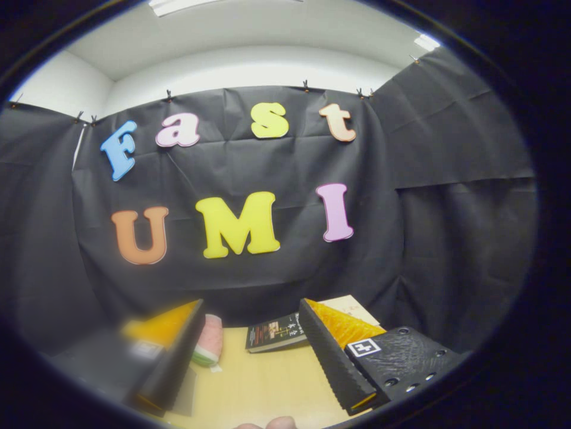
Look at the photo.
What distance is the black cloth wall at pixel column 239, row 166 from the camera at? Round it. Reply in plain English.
In camera coordinates, the black cloth wall at pixel column 239, row 166 has a depth of 83 cm.

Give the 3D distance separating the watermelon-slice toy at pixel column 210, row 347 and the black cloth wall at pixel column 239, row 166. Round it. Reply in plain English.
Measured in 3D, the distance from the watermelon-slice toy at pixel column 210, row 347 to the black cloth wall at pixel column 239, row 166 is 84 cm.

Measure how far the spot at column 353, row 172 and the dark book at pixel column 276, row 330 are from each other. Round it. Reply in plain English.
The estimated distance from the dark book at pixel column 276, row 330 to the spot at column 353, row 172 is 90 cm.

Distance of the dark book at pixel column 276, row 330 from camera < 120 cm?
yes

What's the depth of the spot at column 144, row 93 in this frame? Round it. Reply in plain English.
From the look of it, the spot at column 144, row 93 is 73 cm from the camera.

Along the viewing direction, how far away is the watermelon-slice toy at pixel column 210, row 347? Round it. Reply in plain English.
The watermelon-slice toy at pixel column 210, row 347 is at a depth of 43 cm.

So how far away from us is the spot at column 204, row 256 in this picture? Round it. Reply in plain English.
In camera coordinates, the spot at column 204, row 256 has a depth of 79 cm.

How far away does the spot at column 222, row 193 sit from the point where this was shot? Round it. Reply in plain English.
Along the camera's viewing axis, the spot at column 222, row 193 is 82 cm out.

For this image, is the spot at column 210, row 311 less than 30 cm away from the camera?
no

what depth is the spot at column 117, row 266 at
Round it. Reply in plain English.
The distance between the camera and the spot at column 117, row 266 comes out to 66 cm.

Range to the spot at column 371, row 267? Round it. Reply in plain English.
The depth of the spot at column 371, row 267 is 94 cm.

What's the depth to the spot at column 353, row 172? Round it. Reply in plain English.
From the lens, the spot at column 353, row 172 is about 94 cm away.

